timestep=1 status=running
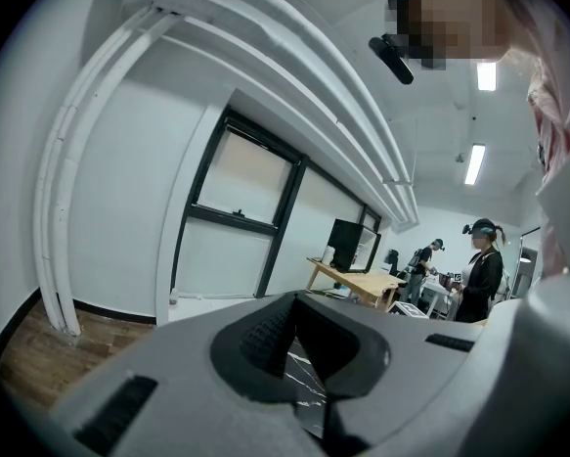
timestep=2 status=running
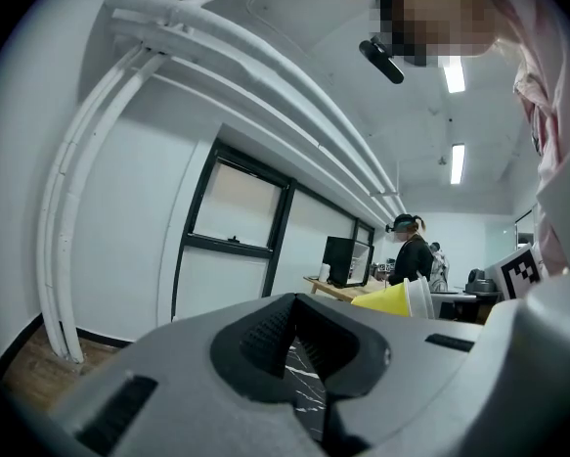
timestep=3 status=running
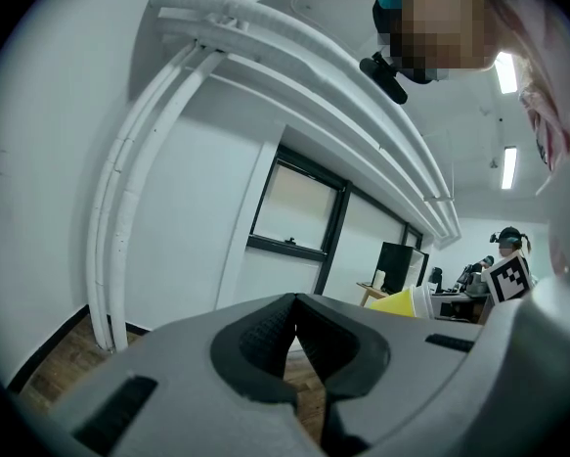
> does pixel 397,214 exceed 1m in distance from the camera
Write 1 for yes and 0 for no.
1
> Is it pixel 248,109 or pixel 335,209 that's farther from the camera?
Pixel 335,209.
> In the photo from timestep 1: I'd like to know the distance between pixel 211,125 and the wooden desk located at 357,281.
Roughly 1.59m.
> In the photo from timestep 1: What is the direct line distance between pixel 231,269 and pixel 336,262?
Roughly 1.05m.
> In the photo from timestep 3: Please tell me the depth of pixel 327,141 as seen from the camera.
Roughly 1.08m.
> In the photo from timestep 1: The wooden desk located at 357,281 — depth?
Roughly 1.16m.
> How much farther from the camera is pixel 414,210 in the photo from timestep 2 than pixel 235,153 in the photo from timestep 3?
2.50m.
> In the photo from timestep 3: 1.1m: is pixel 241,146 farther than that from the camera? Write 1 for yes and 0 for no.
0
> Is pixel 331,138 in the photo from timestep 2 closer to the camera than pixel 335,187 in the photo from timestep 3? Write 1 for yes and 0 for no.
1
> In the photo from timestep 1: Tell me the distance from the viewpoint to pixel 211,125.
Roughly 0.75m.
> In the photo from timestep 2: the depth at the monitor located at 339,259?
Roughly 1.42m.
